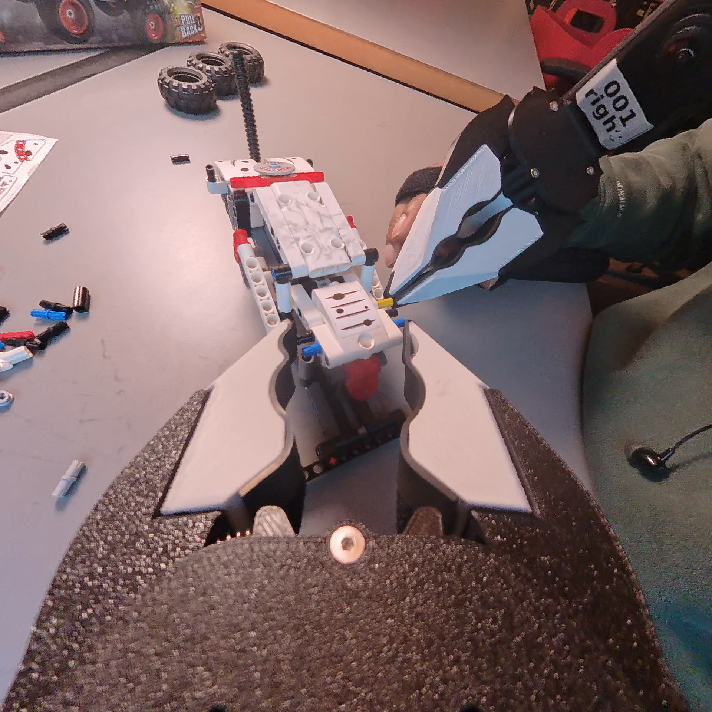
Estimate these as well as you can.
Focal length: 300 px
Q1. Which of the spot at pixel x=511, y=671 and the spot at pixel x=688, y=262 is the camera farther from?
A1. spot at pixel x=688, y=262

Q2. From this vantage point, how far off is the spot at pixel x=312, y=103, in m? Roughly is fine.
A2. 0.40

Q3. What is the distance between the camera and the spot at pixel x=80, y=160, in m? Roughly is fine.
A3. 0.26

Q4. Tell me the distance between the camera and the spot at pixel x=684, y=606. Report lengths in m. Roughly is fine.
A4. 0.15

